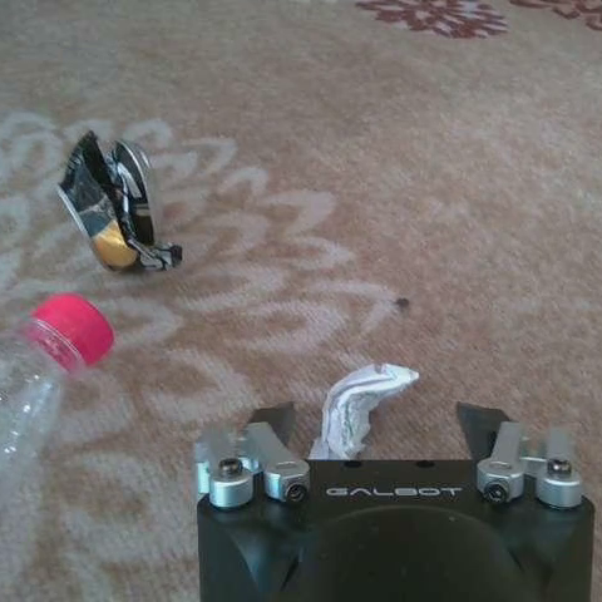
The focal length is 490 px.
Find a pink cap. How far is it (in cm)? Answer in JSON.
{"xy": [67, 312], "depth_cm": 19.5}
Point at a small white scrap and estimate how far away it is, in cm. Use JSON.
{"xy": [365, 388], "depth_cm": 22.1}
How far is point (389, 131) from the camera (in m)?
0.416
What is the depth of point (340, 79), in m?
0.474
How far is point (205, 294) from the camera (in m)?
0.266
